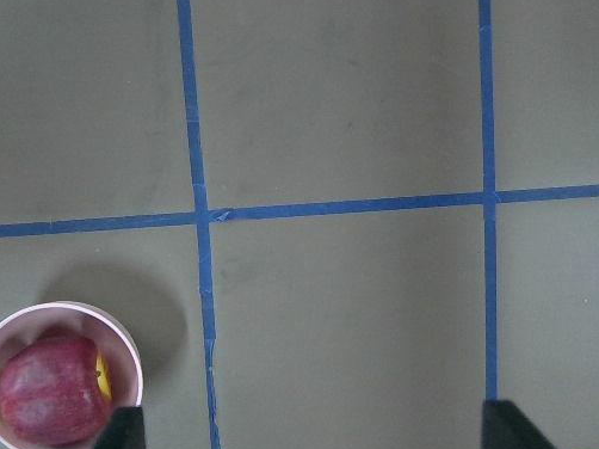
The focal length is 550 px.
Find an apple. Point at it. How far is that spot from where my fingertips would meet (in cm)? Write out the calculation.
Where the fingertips would meet: pixel (309, 416), depth ≈ 16.0 cm
Apple: pixel (55, 399), depth ≈ 38.0 cm
Ahead = object depth − fingertip depth = 38.0 − 16.0 = 22.0 cm
Right of the fingertips ≈ -15.8 cm
Down from the fingertips ≈ 6.7 cm
Total distance = √(ahead² + right² + down²) = √(22.0² + (-15.8)² + 6.7²) = 27.9 cm
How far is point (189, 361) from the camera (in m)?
0.46
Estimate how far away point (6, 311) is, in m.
0.44
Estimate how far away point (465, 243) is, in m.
0.46
